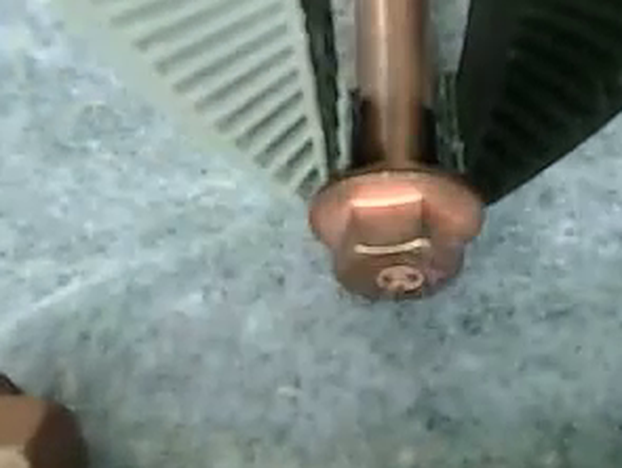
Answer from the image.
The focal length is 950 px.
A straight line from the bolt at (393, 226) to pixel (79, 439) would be 4.3 cm long.
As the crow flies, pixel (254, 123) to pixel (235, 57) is 1.0 cm.
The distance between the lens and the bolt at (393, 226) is 10.5 cm.
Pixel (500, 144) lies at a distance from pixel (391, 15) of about 2.2 cm.
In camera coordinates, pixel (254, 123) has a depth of 10.7 cm.
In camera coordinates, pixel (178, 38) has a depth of 9.6 cm.
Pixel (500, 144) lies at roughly 11.2 cm from the camera.
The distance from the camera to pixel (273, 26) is 9.4 cm.
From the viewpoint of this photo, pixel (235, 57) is 9.8 cm away.
